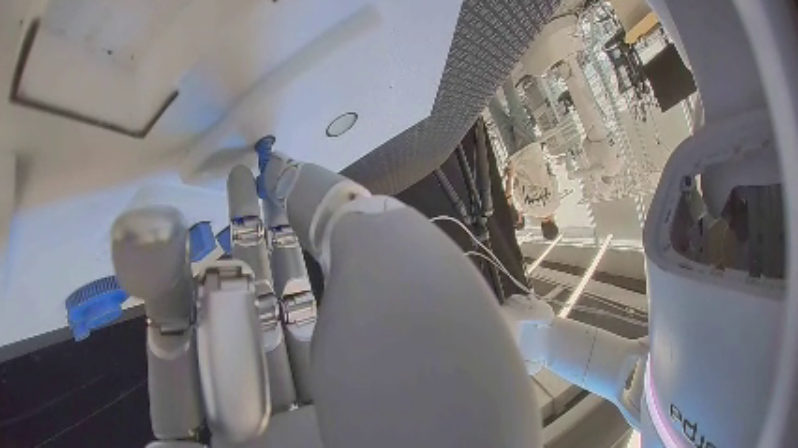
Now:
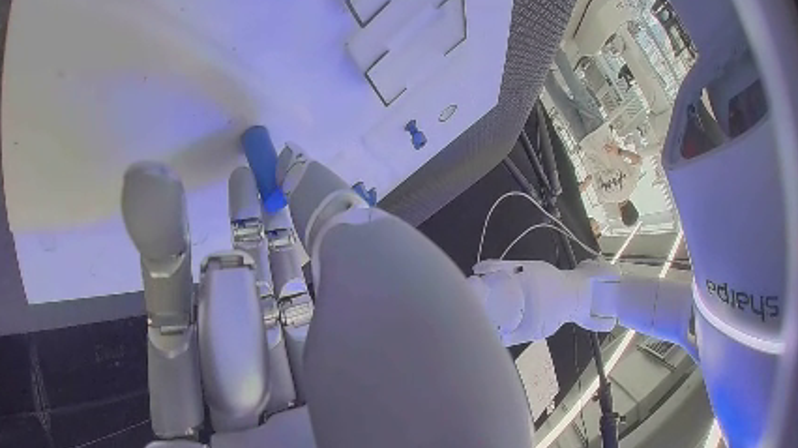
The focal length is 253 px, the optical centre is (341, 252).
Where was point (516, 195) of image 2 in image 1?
[443, 211]
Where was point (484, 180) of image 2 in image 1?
[410, 190]
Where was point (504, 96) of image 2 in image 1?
[441, 107]
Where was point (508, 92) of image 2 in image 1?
[446, 104]
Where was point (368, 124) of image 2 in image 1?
[172, 149]
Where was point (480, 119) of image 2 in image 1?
[405, 130]
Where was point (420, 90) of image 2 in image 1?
[272, 85]
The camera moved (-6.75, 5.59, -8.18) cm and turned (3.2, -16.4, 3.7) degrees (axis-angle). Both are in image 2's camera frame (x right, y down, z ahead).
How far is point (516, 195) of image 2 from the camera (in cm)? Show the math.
In image 1: (443, 211)
Lens distortion: too large to triangulate
Depth by eye ≈ 66.6 cm
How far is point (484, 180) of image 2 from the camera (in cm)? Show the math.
In image 1: (410, 190)
Lens distortion: too large to triangulate
Depth by eye ≈ 69.6 cm
